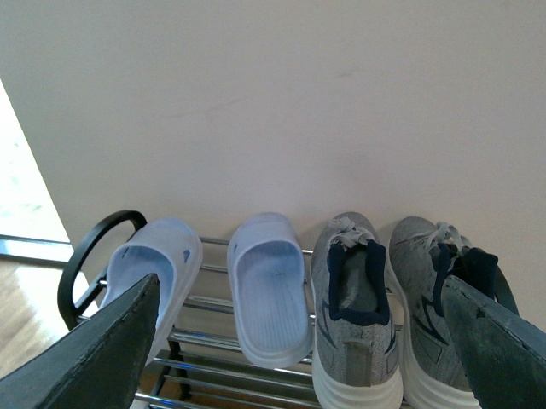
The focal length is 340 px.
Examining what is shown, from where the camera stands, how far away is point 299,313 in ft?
1.299

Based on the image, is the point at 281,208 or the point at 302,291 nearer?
the point at 302,291

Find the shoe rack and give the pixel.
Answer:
(214, 362)

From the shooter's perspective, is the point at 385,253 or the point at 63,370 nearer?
the point at 63,370

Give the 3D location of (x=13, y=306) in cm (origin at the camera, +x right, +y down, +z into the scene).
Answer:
(-100.4, 37.9, 129.9)

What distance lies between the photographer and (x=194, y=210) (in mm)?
568

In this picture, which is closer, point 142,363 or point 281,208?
point 142,363

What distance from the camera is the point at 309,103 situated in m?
0.449

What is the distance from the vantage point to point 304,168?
1.631ft

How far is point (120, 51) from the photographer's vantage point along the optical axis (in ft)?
1.488

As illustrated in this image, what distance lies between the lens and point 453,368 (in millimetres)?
274

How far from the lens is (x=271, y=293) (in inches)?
16.71

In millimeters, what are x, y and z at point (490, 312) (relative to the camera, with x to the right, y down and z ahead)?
(52, 25, 81)

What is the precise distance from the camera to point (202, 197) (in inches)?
21.75

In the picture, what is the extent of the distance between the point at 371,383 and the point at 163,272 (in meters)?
0.267

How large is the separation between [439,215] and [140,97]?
46.7cm

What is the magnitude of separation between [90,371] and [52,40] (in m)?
0.544

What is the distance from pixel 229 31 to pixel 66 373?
1.435 feet
